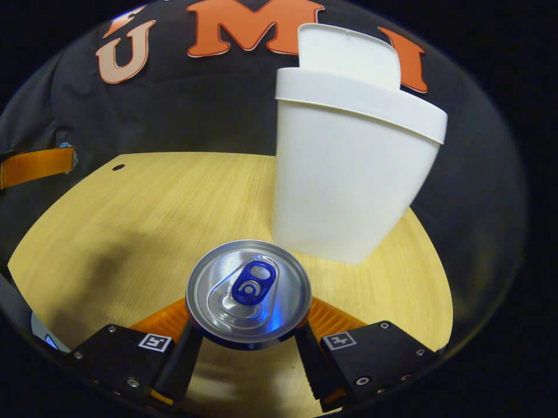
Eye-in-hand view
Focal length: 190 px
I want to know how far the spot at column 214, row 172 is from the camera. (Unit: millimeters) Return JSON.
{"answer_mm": 337}
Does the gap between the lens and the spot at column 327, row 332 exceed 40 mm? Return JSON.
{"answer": true}
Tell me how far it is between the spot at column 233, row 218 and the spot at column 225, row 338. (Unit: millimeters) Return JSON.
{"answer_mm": 185}
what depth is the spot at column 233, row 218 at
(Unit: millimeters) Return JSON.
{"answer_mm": 242}
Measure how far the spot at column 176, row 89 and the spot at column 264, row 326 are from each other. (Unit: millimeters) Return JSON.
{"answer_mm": 556}
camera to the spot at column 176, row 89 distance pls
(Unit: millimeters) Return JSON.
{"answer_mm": 333}
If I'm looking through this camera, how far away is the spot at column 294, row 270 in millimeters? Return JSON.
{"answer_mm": 102}
